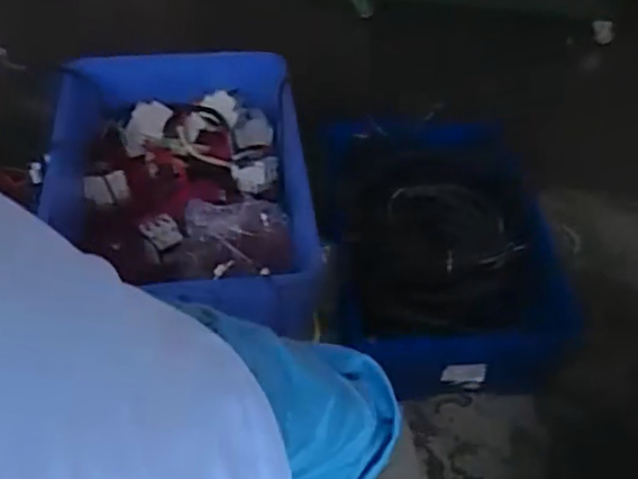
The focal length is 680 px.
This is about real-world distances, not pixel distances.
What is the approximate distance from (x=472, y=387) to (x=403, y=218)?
0.351 meters

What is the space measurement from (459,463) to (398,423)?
0.808 metres

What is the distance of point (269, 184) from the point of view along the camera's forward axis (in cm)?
135.9

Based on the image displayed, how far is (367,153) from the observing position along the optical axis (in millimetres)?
1599

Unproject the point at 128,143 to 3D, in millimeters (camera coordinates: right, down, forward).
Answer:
(-387, -195, 1390)

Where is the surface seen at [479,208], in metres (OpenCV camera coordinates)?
(0.306, -0.059, 1.287)

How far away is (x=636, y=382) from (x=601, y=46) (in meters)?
1.246

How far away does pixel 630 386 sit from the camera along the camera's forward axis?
126.3 cm

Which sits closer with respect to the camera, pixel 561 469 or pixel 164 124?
pixel 561 469

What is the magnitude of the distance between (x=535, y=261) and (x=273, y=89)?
25.07 inches

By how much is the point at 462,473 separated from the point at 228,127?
0.838m

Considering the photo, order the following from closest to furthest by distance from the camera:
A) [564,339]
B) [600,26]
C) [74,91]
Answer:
[564,339] → [74,91] → [600,26]

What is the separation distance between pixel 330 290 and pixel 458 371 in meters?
0.287

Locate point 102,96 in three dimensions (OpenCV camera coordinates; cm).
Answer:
(-42.9, -28.4, 135.6)

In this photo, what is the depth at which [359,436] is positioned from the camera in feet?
1.430

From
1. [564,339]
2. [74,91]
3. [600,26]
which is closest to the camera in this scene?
[564,339]

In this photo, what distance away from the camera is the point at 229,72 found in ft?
4.567

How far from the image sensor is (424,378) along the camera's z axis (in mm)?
1250

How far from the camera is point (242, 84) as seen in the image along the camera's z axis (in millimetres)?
1410

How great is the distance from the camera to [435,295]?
1201 millimetres

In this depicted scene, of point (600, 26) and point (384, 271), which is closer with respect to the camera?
point (384, 271)

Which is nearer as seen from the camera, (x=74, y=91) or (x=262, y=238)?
(x=262, y=238)

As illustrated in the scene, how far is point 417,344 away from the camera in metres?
1.206
